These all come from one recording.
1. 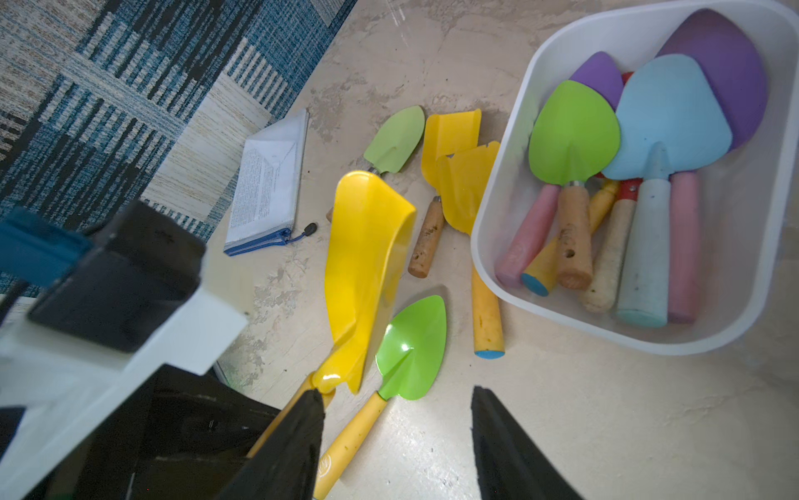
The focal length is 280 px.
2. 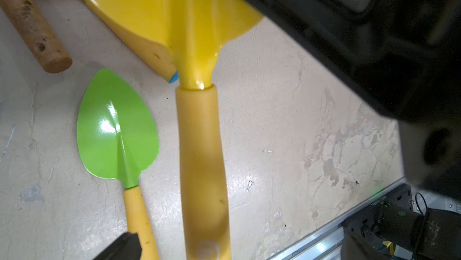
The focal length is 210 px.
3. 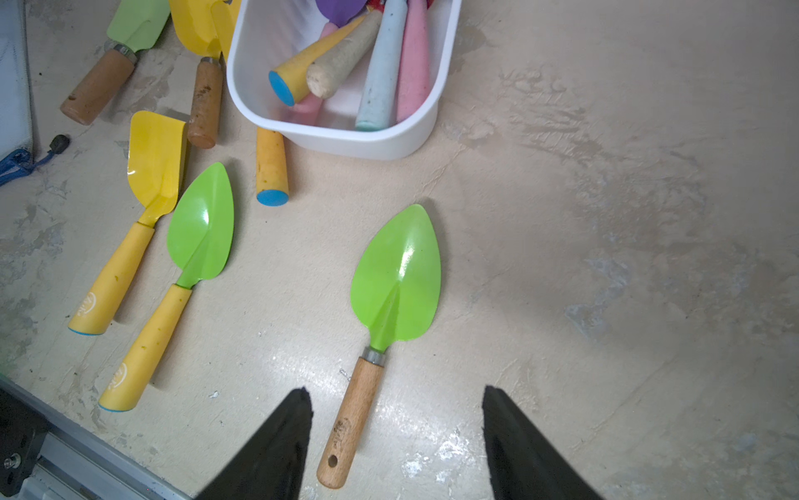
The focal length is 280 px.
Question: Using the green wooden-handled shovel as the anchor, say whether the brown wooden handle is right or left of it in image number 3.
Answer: left

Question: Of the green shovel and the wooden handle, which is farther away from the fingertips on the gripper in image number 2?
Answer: wooden handle

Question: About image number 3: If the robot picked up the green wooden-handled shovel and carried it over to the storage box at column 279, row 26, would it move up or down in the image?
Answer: up

